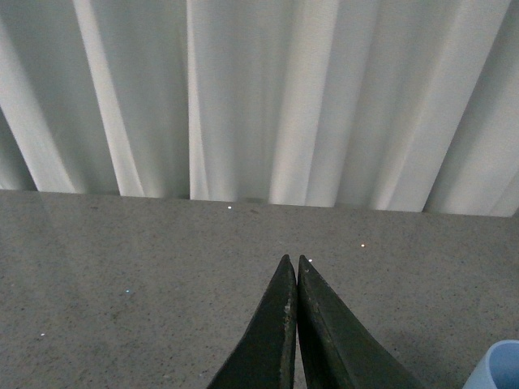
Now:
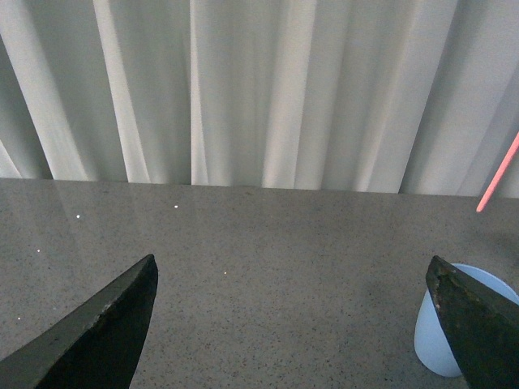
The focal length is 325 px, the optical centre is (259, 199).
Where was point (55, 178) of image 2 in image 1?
[39, 190]
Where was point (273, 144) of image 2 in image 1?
[283, 157]
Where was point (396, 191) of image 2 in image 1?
[419, 210]
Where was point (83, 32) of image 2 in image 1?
[62, 28]
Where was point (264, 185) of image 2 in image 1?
[272, 201]
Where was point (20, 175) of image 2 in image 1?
[1, 186]
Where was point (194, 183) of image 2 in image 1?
[193, 198]
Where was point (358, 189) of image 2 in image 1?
[377, 207]
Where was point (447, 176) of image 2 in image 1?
[479, 195]
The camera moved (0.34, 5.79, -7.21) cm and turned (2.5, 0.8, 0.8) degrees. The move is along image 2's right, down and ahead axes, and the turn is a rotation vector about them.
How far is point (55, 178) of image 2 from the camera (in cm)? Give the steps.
In image 1: (39, 190)
Lens distortion: small
With the camera's turn undone = (39, 190) rotated by (-2.5, -0.8, -0.8) degrees = (32, 207)
Disparity in y = 207 - 178 = 29 px
Pixels from centre = 207 - 199 = 8 px
Depth = (focal length * move down - pixels from centre * move ahead) / disparity = (325 * 5.79 - 8 * (-7.21)) / 29 = (1881.75 - (-57.68)) / 29 = 1939.43 / 29 = 66.9 cm
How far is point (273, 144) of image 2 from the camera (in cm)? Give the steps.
In image 1: (283, 157)
Lens distortion: small
With the camera's turn undone = (283, 157) rotated by (-2.5, -0.8, -0.8) degrees = (278, 171)
Disparity in y = 171 - 144 = 27 px
Pixels from centre = 171 - 199 = -28 px
Depth = (focal length * move down - pixels from centre * move ahead) / disparity = (325 * 5.79 - (-28) * (-7.21)) / 27 = (1881.75 - 201.88) / 27 = 1679.87 / 27 = 62.2 cm
